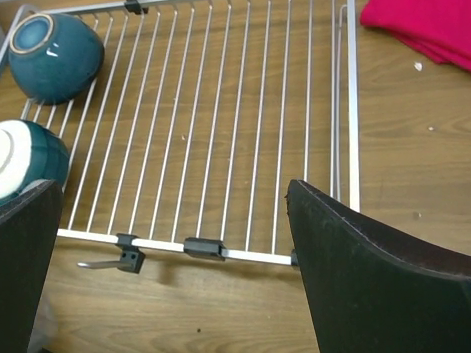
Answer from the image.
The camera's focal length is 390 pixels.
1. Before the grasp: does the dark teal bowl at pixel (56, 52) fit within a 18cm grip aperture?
yep
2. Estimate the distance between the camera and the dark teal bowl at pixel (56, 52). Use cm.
I'd say 45.3cm.
